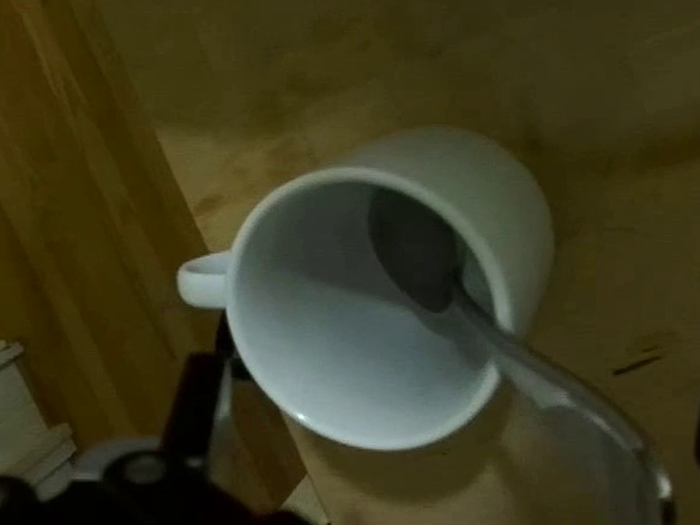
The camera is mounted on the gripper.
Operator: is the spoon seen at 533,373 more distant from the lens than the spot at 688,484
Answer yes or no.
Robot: no
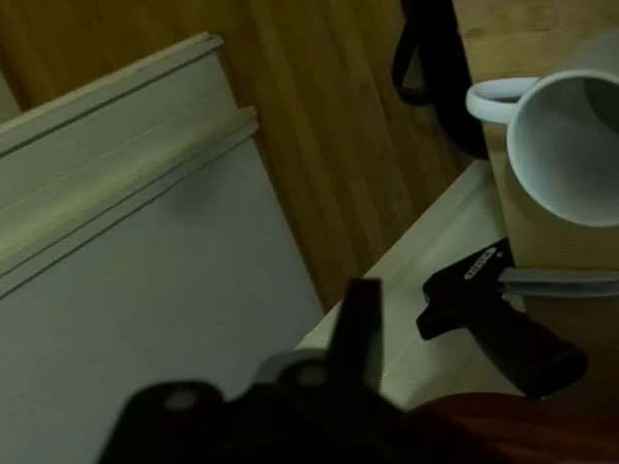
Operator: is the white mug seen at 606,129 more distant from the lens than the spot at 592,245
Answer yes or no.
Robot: no
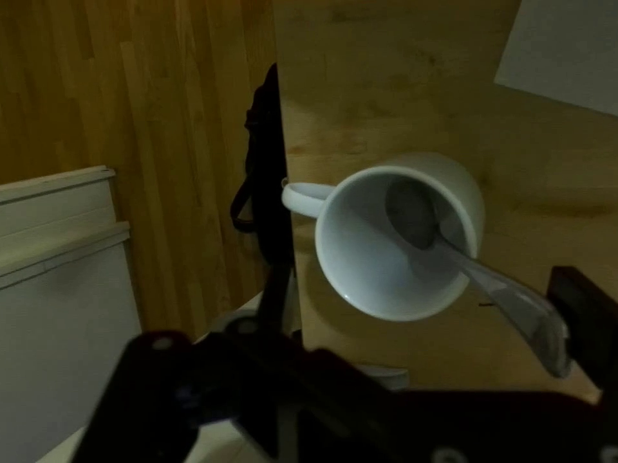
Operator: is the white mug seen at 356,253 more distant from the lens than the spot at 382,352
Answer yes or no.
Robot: no
